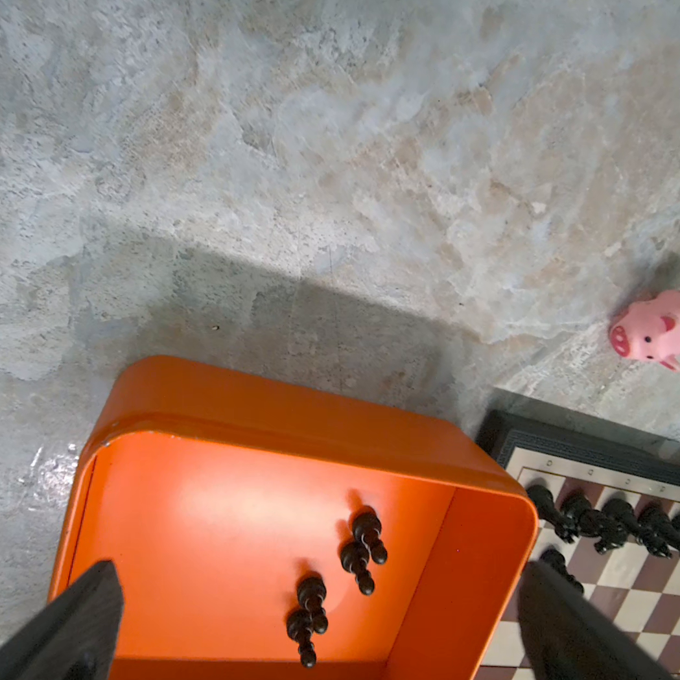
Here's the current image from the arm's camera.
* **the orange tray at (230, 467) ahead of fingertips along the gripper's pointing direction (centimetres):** 9.5
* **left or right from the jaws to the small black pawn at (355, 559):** right
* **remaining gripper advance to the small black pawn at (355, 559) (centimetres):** 9.2
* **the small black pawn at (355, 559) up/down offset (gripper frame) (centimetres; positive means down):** 11.2
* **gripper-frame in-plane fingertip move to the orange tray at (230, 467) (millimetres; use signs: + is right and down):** (-40, 57)
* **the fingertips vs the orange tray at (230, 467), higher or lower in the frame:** lower
